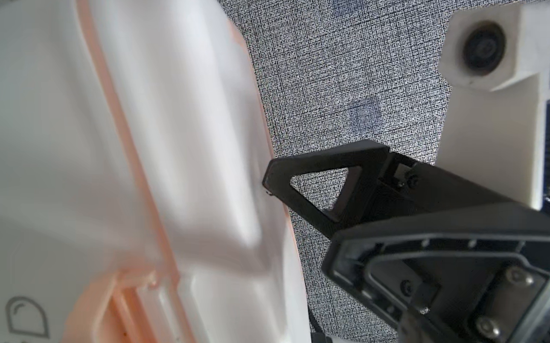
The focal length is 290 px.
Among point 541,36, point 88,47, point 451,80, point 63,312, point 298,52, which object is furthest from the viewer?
point 298,52

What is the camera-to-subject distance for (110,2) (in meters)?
0.06

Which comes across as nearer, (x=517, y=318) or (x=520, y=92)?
(x=517, y=318)

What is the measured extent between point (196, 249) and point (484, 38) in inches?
5.60

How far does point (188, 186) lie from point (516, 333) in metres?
0.12

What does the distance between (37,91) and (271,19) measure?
60.4 centimetres

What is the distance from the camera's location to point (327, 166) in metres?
0.16

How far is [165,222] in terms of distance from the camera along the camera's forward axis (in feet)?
0.28

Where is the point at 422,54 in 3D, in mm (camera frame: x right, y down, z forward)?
(292, -221, 597)

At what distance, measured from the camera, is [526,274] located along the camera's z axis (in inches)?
4.06

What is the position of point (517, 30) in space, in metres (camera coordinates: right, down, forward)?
(0.091, -0.051, 0.116)

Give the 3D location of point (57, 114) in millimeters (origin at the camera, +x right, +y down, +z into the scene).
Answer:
(-60, -15, 73)

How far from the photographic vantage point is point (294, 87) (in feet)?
2.03

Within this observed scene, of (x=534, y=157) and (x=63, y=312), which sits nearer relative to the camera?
(x=63, y=312)

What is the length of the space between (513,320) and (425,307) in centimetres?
2.6

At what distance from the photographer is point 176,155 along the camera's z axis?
0.261ft

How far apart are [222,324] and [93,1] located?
0.10 meters

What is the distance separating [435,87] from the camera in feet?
1.98

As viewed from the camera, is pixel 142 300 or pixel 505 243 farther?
pixel 505 243

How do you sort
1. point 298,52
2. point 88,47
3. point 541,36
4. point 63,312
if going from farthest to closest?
1. point 298,52
2. point 541,36
3. point 63,312
4. point 88,47

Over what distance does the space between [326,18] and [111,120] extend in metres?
0.61

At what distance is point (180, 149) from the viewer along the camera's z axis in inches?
3.11

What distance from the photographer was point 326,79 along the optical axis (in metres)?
0.61
